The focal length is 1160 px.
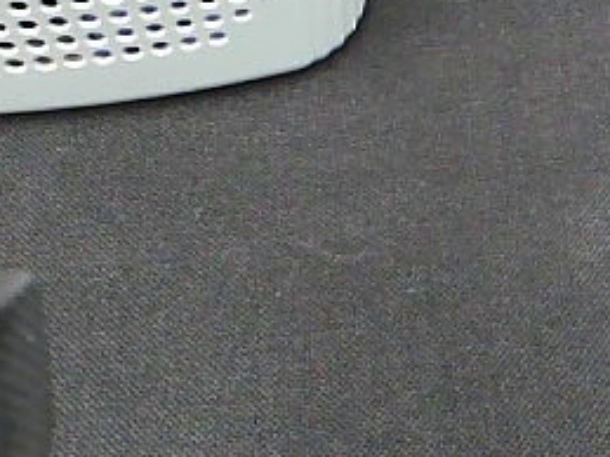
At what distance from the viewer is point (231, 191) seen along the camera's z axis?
16.43 inches

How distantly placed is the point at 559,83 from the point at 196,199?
138 millimetres

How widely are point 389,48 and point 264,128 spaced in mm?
58

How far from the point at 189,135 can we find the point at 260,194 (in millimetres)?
38

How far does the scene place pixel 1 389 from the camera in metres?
0.109

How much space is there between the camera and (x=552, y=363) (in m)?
0.370

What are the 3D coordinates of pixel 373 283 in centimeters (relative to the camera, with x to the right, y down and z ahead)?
(2.3, 1.8, 39.1)

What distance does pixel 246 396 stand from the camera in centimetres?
37.9

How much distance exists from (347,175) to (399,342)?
0.218ft

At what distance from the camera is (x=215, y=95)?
1.442 ft

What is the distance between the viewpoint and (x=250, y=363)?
1.259ft

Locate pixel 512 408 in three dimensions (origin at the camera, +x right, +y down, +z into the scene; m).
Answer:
(0.064, 0.055, 0.365)

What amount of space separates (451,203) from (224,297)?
0.268ft

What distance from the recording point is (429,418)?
367 millimetres

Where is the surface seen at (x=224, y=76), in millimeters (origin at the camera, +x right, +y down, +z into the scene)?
(-30, -55, 429)

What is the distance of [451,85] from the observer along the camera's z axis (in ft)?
1.406

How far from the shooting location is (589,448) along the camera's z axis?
355 mm

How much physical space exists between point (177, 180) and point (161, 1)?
0.220 feet
